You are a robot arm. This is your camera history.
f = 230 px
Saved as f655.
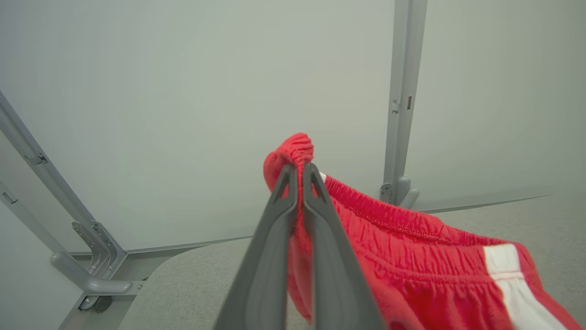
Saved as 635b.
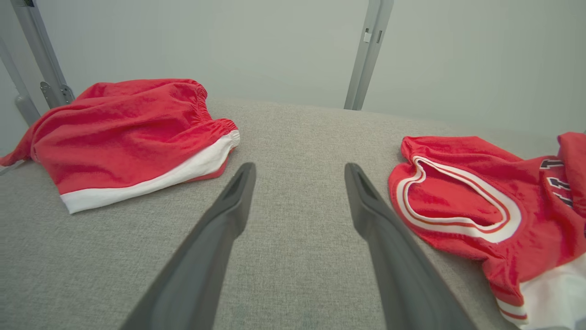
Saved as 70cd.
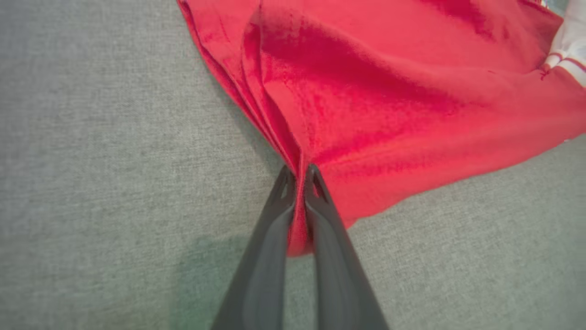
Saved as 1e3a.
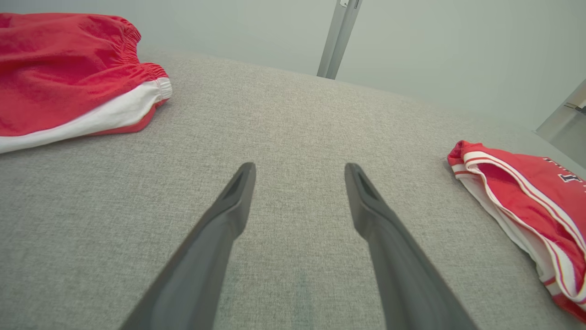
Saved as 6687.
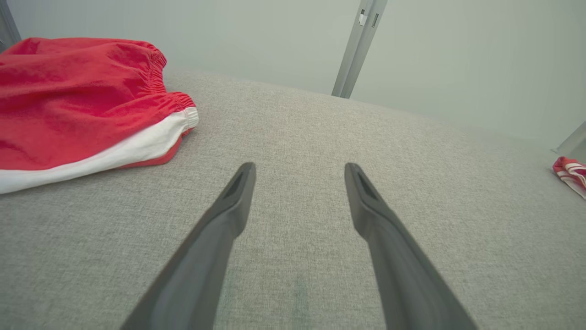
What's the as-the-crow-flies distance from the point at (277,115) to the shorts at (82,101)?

Between the point at (277,115) and the shorts at (82,101), the distance is 19.6 centimeters.

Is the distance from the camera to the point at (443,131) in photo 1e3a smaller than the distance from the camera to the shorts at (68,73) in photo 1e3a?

nope

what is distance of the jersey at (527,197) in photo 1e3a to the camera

The picture puts the jersey at (527,197) in photo 1e3a at a depth of 21.1 centimeters.

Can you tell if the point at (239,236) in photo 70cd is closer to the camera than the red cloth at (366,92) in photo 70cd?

yep

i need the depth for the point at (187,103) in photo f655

The point at (187,103) in photo f655 sits 46.0 centimeters from the camera.

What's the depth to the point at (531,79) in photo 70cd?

The depth of the point at (531,79) in photo 70cd is 16.8 centimeters.

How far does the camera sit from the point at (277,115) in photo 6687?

Along the camera's viewing axis, the point at (277,115) in photo 6687 is 29.7 centimeters out.

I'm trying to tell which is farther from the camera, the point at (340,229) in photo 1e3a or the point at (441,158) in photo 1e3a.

Out of the point at (340,229) in photo 1e3a and the point at (441,158) in photo 1e3a, the one further from the camera is the point at (441,158) in photo 1e3a.

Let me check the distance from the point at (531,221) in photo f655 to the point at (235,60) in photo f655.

The 3D distance between the point at (531,221) in photo f655 and the point at (235,60) in photo f655 comes to 55.9 centimeters.

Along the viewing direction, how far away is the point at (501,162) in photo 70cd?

Measured from the camera, the point at (501,162) in photo 70cd is 14.9 centimeters away.

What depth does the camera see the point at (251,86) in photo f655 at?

The point at (251,86) in photo f655 lies at roughly 44.7 centimeters from the camera.

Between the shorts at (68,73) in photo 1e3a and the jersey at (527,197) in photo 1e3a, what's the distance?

Between the shorts at (68,73) in photo 1e3a and the jersey at (527,197) in photo 1e3a, the distance is 44.2 centimeters.

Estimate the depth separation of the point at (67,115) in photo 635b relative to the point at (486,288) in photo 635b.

The distance from the camera to the point at (67,115) in photo 635b minus the distance to the point at (486,288) in photo 635b comes out to 3.4 centimeters.

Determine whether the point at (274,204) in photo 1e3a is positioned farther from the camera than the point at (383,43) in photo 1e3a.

nope

